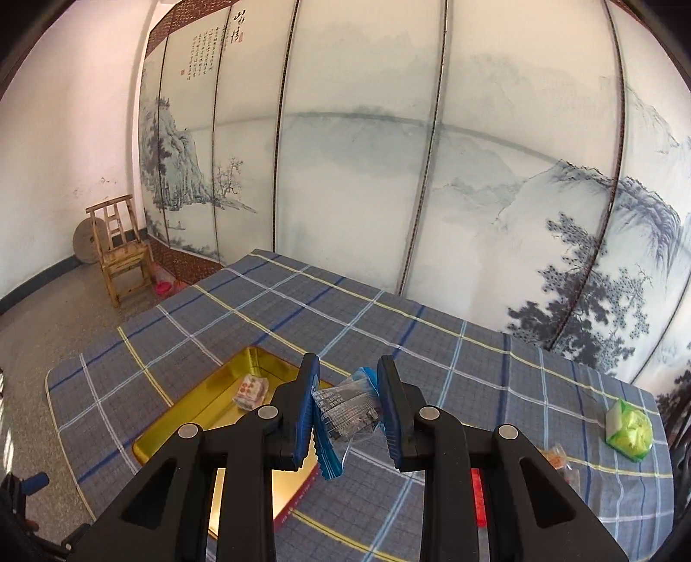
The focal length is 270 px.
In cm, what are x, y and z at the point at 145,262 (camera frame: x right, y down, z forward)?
(-146.8, -22.4, 151.8)

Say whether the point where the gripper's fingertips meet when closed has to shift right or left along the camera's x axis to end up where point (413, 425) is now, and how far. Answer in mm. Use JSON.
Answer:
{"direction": "right", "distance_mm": 20}

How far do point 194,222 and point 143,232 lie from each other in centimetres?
90.6

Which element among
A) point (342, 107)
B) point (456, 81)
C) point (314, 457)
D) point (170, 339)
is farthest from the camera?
point (342, 107)

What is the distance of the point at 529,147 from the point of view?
17.57 inches

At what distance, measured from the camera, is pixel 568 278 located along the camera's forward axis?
512 millimetres

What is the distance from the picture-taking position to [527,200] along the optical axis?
1.658 feet

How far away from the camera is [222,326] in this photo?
460 mm

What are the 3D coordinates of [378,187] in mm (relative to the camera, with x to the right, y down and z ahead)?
(85, -288, 687)

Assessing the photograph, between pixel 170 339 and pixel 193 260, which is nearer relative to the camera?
pixel 170 339

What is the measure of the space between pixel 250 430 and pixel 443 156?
686mm

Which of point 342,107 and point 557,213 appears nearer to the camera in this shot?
point 557,213

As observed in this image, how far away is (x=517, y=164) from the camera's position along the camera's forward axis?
0.481 m

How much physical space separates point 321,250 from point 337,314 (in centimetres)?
38.5

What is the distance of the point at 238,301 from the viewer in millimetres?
531

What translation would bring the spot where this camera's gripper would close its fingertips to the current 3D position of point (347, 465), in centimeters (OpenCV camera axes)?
(-0.1, 17.2, 14.4)

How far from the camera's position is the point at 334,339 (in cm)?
47.1

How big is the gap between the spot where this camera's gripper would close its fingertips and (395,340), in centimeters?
37.3

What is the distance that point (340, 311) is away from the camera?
1.793 feet

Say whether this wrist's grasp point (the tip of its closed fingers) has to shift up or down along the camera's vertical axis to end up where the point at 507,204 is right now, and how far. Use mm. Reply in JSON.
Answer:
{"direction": "up", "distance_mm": 253}

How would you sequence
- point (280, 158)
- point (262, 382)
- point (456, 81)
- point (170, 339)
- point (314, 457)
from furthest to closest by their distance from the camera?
point (280, 158), point (456, 81), point (170, 339), point (262, 382), point (314, 457)

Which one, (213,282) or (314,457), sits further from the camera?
(213,282)

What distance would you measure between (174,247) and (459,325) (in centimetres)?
168.4

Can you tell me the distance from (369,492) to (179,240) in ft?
5.451

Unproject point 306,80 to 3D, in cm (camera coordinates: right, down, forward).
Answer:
(-12.4, -65.4, 62.0)

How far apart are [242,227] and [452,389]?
101.7cm

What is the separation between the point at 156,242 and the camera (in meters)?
1.547
